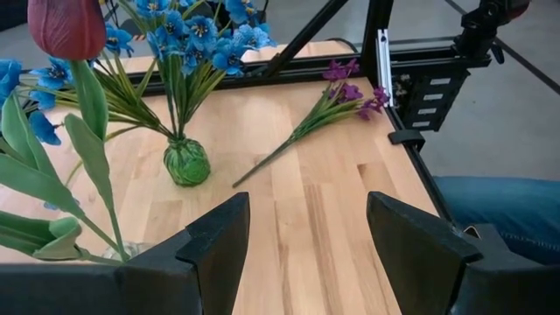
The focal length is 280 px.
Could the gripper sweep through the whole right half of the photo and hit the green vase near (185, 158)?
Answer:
no
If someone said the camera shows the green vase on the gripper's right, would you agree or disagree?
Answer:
disagree
